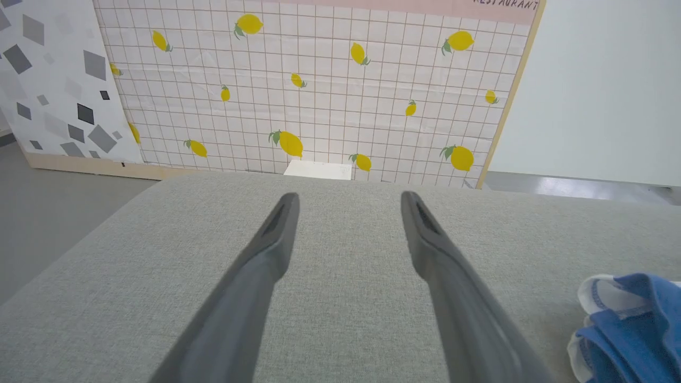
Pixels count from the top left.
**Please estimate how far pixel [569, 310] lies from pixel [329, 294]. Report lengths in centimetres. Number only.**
20.7

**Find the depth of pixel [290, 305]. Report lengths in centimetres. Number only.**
20.9

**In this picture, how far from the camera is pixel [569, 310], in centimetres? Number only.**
21.3

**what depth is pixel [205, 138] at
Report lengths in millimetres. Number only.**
903

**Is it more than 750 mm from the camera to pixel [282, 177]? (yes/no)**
no

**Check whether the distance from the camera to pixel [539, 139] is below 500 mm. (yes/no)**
no

